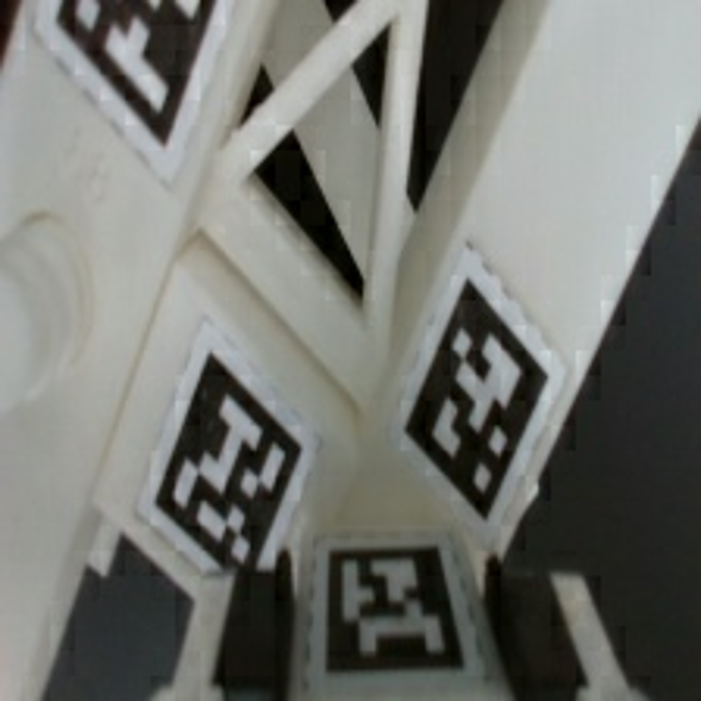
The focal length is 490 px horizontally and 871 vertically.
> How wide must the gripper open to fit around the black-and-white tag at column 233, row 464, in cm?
The black-and-white tag at column 233, row 464: about 3.1cm.
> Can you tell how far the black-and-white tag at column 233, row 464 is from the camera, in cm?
The black-and-white tag at column 233, row 464 sits about 11.1cm away.
